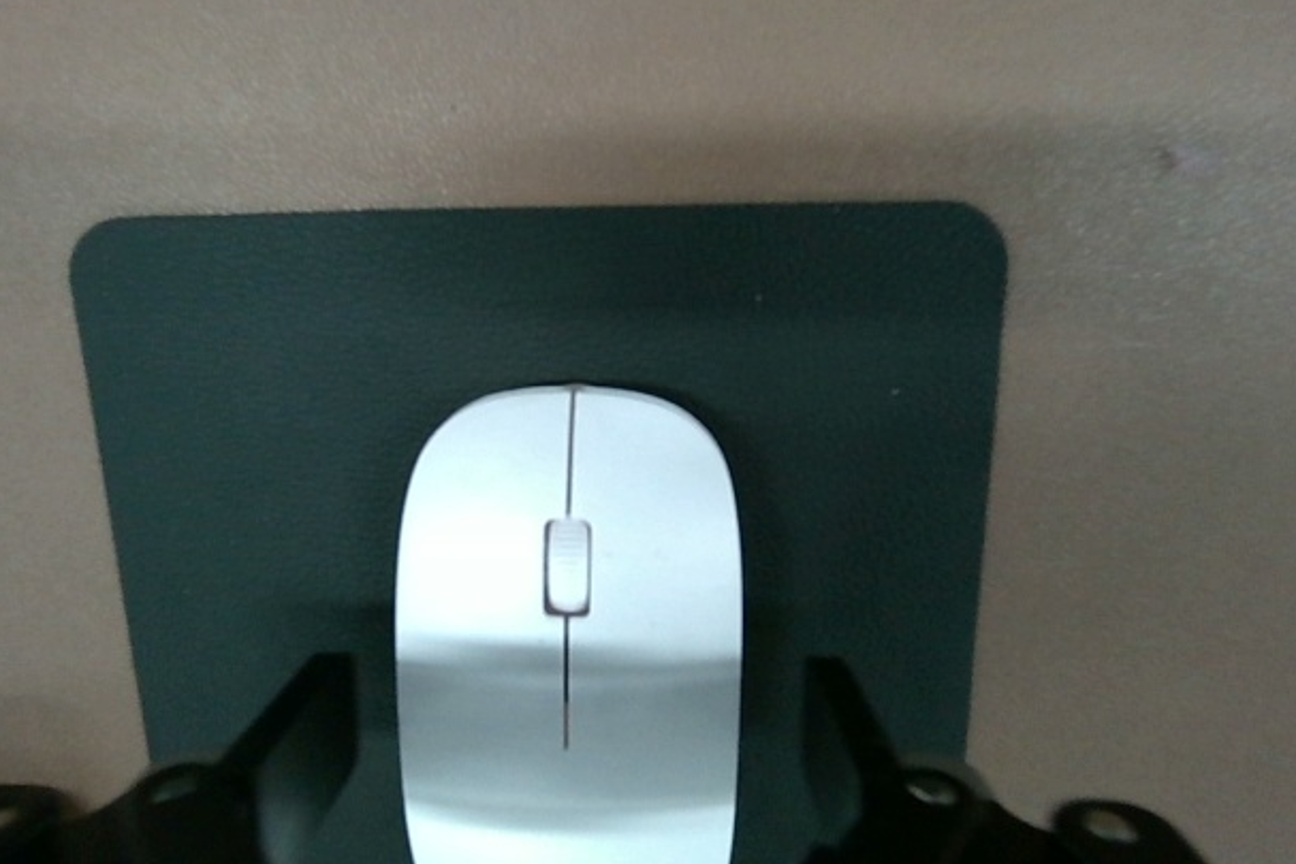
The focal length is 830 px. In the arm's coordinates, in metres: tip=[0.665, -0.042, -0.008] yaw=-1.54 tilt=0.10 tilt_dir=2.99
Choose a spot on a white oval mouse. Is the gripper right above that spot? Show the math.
White oval mouse: at (569, 572)
Going straight down, the gripper lands at: (578, 707)
Error right in the picture: about 0.001 m
Error up in the picture: about 0.037 m
Picture right, in the arm's axes = (cos(yaw), sin(yaw)) = (cos(-1.54), sin(-1.54)) = (0.031, -1.000)
Picture up, in the arm's axes = (-sin(yaw), cos(yaw)) = (1.000, 0.031)
Move = error right * picture right + error up * picture up = 0.001 * (0.031, -1.000) + 0.037 * (1.000, 0.031) = (0.037, 0.000) m
Target = tip + move = (0.665, -0.042) + (0.037, 0.000) = (0.702, -0.042) m
Length of the move = sqrt(0.037^2 + 0.000^2) = 0.037 m
Lined up (within 0.02 m)? 0.037 >= 0.02, so no
